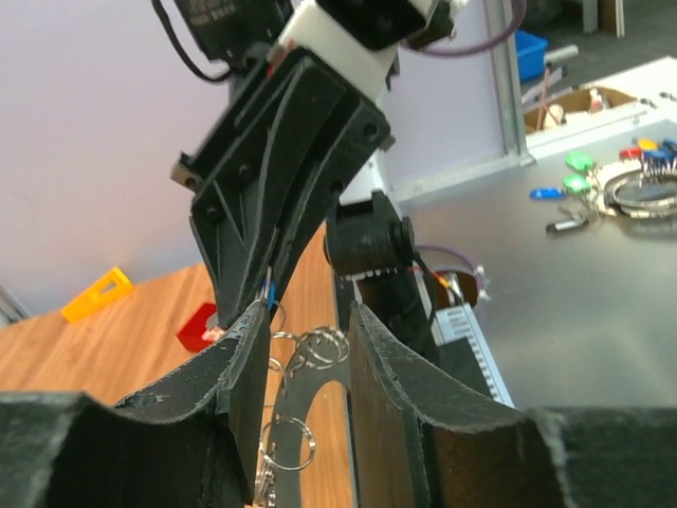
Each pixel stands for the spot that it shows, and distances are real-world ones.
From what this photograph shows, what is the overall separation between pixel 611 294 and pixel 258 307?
1.476 ft

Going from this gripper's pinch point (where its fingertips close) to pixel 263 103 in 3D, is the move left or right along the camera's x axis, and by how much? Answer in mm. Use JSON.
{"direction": "left", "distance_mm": 26}

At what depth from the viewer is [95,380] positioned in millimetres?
622

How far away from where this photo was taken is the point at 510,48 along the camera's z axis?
0.677 meters

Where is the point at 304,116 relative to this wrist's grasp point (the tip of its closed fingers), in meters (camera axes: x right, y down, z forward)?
(-0.006, -0.079, 0.054)

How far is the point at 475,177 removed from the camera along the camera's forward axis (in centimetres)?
74.7

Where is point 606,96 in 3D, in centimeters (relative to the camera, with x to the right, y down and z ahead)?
(126.6, -74.4, 222.3)

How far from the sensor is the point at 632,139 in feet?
2.268

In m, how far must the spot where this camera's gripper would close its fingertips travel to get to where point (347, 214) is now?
0.332

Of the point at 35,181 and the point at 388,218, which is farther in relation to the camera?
the point at 35,181

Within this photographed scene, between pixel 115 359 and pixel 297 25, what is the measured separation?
0.596 meters

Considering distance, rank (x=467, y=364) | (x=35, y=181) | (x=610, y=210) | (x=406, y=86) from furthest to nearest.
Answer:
(x=35, y=181) > (x=406, y=86) > (x=610, y=210) > (x=467, y=364)

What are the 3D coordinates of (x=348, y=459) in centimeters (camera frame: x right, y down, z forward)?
(0.9, 18.7, 41.3)

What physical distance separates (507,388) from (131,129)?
666mm

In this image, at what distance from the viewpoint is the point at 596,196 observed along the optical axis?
1.960ft

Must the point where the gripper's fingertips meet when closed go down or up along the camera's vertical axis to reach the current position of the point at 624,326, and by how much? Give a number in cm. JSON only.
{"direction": "down", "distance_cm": 4.9}

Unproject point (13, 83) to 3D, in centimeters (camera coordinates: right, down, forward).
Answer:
(-50.6, -26.6, 68.0)

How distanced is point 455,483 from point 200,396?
4.3cm

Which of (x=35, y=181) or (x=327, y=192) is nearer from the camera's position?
(x=327, y=192)

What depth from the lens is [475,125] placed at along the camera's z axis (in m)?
0.753

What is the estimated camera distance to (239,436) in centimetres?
7.7

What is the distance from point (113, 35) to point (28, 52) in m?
0.136

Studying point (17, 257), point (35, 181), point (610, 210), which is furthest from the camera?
point (17, 257)

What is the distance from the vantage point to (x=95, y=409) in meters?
0.033

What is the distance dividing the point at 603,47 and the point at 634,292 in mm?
3371

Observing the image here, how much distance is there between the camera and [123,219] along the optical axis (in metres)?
0.815

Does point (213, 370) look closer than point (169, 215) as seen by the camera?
Yes
